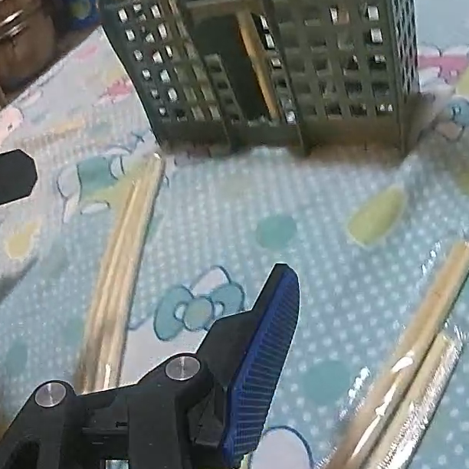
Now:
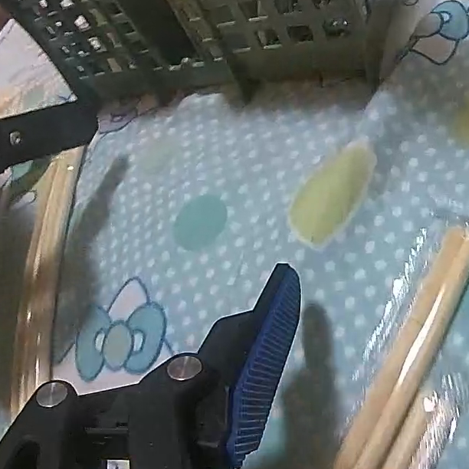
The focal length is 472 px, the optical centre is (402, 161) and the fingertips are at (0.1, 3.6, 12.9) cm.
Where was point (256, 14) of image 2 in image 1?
[328, 92]
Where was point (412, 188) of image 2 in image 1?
[431, 218]
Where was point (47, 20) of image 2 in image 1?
[148, 66]
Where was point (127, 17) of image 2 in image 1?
[226, 77]
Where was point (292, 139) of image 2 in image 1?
[345, 183]
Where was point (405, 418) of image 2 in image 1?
[428, 352]
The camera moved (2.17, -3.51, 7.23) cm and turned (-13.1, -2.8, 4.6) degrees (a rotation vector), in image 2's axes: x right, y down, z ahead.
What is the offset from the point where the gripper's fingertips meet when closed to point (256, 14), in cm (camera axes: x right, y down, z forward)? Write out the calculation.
In image 1: (328, 92)
Lens distortion: too large to triangulate
Depth ~ 16.4 cm
Right of the camera ~ -5.5 cm
Down from the camera ~ -5.5 cm
From the fingertips = (right, down, depth) - fingertips = (-5.5, -5.5, 16.4) - (0.1, 3.6, 12.9) = (-5.6, -9.1, 3.5) cm
If I closed now, would that point be between the fingertips? no
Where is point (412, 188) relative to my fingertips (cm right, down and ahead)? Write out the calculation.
In image 1: (431, 218)
Lens distortion: small
Corrected for the turn = (431, 218) rotated by (13.1, 2.8, -4.6) degrees = (454, 106)
Parallax in y = 106 - 188 = -82 px
Pixels from centre = 106 - 161 = -55 px
Depth = (focal length * move down - pixels from centre * move ahead) / parallax = (472 * (-3.51) - (-55) * 7.23) / (-82) = (-1656.72 - (-397.65)) / (-82) = -1259.07 / (-82) = 15.4 cm
Right of the camera = (x - centre x) * depth / focal length = (412 - 402) * 15.4 / 472 = 0.3 cm
Down from the camera = (y - centre y) * depth / focal length = (188 - 161) * 15.4 / 472 = 0.9 cm
From the fingertips = (right, down, depth) - fingertips = (0.3, 0.9, 15.4) - (0.1, 3.6, 12.9) = (0.2, -2.7, 2.5) cm
If I closed now, would that point be between the fingertips? no
